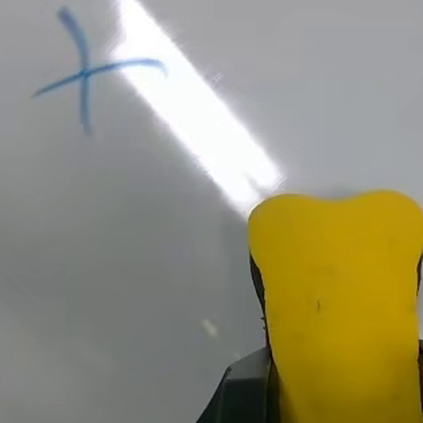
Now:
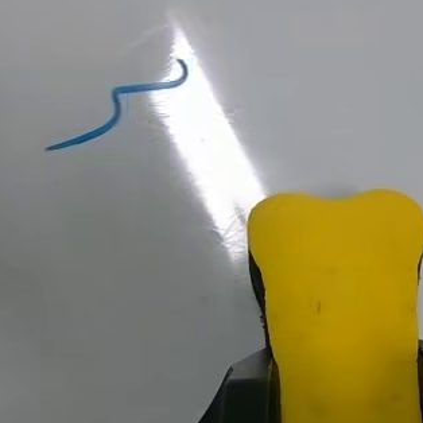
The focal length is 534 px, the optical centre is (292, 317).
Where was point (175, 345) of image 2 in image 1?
[72, 182]
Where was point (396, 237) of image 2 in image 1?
moved
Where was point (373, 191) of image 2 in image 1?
moved
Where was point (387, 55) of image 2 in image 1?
out of view
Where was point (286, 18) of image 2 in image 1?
out of view
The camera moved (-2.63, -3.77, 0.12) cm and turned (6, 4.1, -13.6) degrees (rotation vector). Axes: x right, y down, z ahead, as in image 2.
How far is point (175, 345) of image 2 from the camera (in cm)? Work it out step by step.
Match in image 1: (72, 182)
Lens distortion: small
With the camera's turn undone = (72, 182) rotated by (-6, -4.1, 13.6) degrees = (65, 184)
Disparity in y = 184 - 345 = -161 px
Pixels from centre = 184 - 317 = -133 px
Depth = (focal length * move down - pixels from centre * move ahead) / disparity = (534 * (-3.77) - (-133) * 0.12) / (-161) = (-2013.18 - (-15.96)) / (-161) = -1997.22 / (-161) = 12.4 cm
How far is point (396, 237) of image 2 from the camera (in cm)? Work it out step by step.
Match in image 1: it moved, so can't triangulate
Depth by eye ~ 9.8 cm
